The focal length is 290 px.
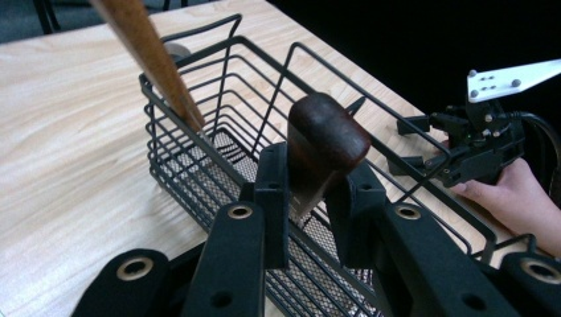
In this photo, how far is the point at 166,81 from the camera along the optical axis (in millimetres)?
115

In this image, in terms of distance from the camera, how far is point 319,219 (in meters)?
0.27

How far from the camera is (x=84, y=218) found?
0.716ft

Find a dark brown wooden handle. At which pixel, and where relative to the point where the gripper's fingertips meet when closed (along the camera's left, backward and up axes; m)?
(326, 140), offset (-0.001, 0.044, 0.011)

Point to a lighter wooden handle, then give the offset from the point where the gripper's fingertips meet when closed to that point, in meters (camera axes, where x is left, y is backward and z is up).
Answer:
(148, 56), offset (0.056, 0.013, 0.042)

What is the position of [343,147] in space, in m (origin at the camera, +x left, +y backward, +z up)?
(-0.015, -0.068, 0.003)

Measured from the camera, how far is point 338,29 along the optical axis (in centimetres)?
109.5

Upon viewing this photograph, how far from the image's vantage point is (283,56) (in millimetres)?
435

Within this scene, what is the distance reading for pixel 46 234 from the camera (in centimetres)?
20.5

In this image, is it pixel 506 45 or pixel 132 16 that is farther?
pixel 506 45

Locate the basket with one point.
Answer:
[218,149]

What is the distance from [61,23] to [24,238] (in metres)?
1.33

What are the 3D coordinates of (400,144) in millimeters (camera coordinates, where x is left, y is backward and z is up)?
(-165, -389, 18)

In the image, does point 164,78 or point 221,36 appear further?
point 221,36

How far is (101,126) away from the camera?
27.0 cm

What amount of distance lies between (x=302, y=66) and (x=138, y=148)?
26.7cm

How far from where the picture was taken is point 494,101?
279 millimetres

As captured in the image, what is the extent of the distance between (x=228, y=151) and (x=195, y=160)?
1.61 inches

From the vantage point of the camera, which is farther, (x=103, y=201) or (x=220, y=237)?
(x=103, y=201)

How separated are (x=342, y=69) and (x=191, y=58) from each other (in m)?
0.33
